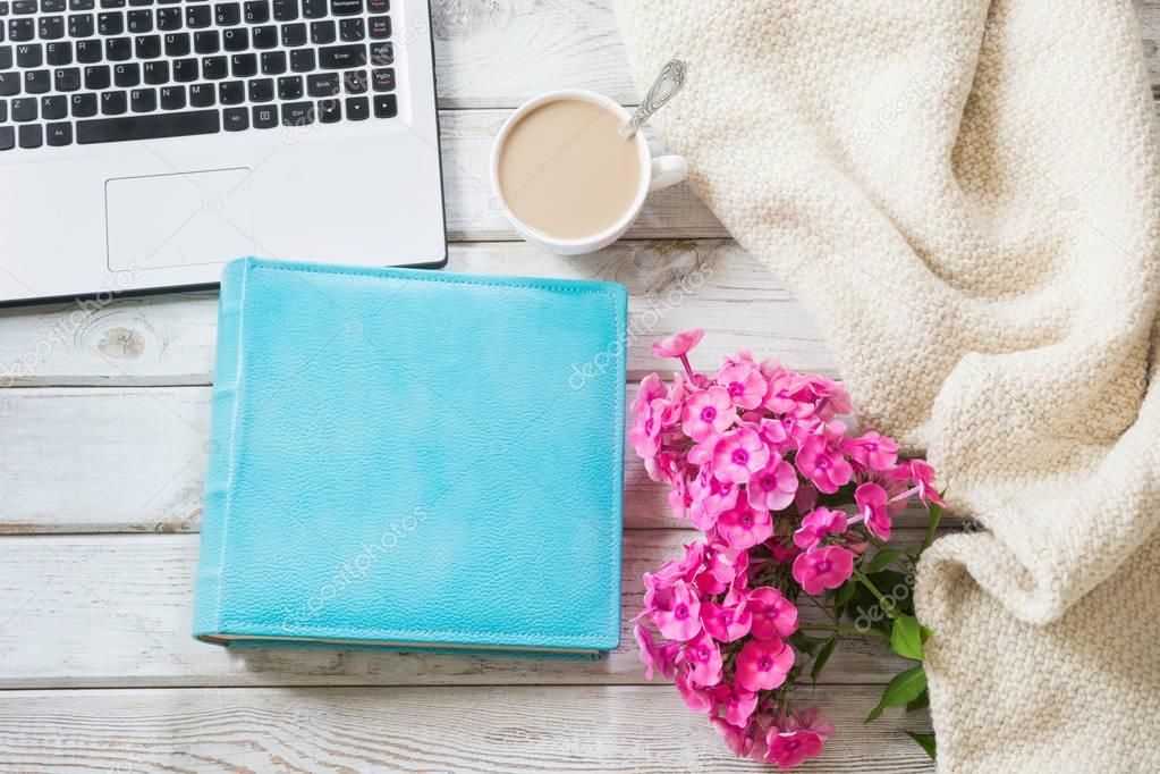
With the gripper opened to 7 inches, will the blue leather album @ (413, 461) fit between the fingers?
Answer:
no
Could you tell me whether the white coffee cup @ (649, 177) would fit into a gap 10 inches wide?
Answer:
yes
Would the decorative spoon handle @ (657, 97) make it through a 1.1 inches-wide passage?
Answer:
yes
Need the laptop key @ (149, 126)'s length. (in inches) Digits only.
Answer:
3.7
